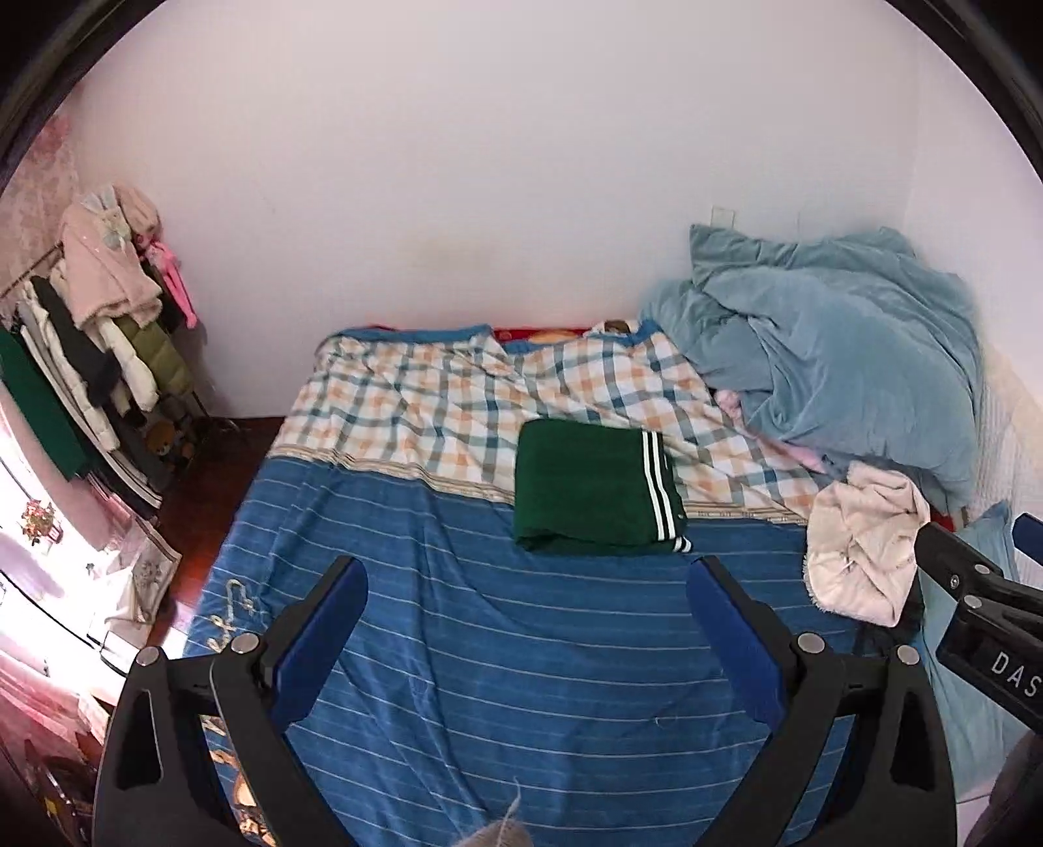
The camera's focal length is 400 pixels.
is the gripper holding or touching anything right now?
no, its jaws are open and there's nothing between them.
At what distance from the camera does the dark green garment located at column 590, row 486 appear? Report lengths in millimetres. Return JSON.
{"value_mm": 721}
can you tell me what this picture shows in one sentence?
a gripper's open jaws are over a bed with a blue striped and checked cover, with a green garment, a cream cloth and a rumpled light blue duvet on it, and a rack of clothes off to the left.
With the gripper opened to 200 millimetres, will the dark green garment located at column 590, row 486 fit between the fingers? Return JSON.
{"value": false}
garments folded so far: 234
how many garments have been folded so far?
234 garments have been folded so far.
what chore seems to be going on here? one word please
folding
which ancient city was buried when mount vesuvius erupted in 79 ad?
pompeii, along with herculaneum
